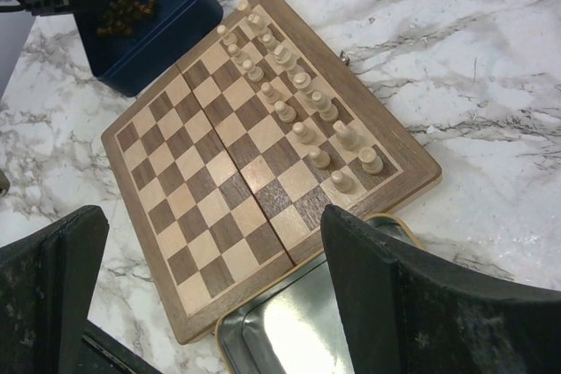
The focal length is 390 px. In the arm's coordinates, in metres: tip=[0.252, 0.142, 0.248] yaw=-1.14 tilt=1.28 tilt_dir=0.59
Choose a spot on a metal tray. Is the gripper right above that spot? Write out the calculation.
Metal tray: at (279, 334)
Going straight down, the gripper lands at: (348, 267)
Offset right in the picture: about -0.070 m
Offset up in the picture: about -0.056 m
Picture right, in the arm's axes = (cos(yaw), sin(yaw)) = (cos(-1.14), sin(-1.14)) = (0.418, -0.909)
Picture up, in the arm's axes = (-sin(yaw), cos(yaw)) = (0.909, 0.418)
Move = offset right * picture right + offset up * picture up = -0.070 * (0.418, -0.909) + (-0.056) * (0.909, 0.418) = (-0.080, 0.040) m
Goal = tip + move = (0.252, 0.142) + (-0.080, 0.040) = (0.172, 0.182) m
Length of the move = sqrt((-0.080)^2 + 0.040^2) = 0.089 m
Lined up (within 0.02 m)? 0.089 >= 0.02, so no
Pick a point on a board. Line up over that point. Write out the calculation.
Board: at (226, 192)
Going straight down, the gripper lands at: (348, 267)
Offset right in the picture: about -0.106 m
Offset up in the picture: about 0.078 m
Picture right, in the arm's axes = (cos(yaw), sin(yaw)) = (cos(-1.14), sin(-1.14)) = (0.418, -0.909)
Picture up, in the arm's axes = (-sin(yaw), cos(yaw)) = (0.909, 0.418)
Move = offset right * picture right + offset up * picture up = -0.106 * (0.418, -0.909) + 0.078 * (0.909, 0.418) = (0.027, 0.129) m
Goal = tip + move = (0.252, 0.142) + (0.027, 0.129) = (0.279, 0.271) m
Length of the move = sqrt(0.027^2 + 0.129^2) = 0.132 m
Lined up before the move (within 0.02 m)? 0.132 >= 0.02, so no
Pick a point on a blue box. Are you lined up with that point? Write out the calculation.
Blue box: at (127, 59)
Going straight down, the gripper lands at: (348, 267)
Offset right in the picture: about -0.227 m
Offset up in the picture: about 0.263 m
Picture right, in the arm's axes = (cos(yaw), sin(yaw)) = (cos(-1.14), sin(-1.14)) = (0.418, -0.909)
Picture up, in the arm's axes = (-sin(yaw), cos(yaw)) = (0.909, 0.418)
Move = offset right * picture right + offset up * picture up = -0.227 * (0.418, -0.909) + 0.263 * (0.909, 0.418) = (0.144, 0.316) m
Goal = tip + move = (0.252, 0.142) + (0.144, 0.316) = (0.396, 0.458) m
Length of the move = sqrt(0.144^2 + 0.316^2) = 0.347 m
Lined up (within 0.02 m)? 0.347 >= 0.02, so no
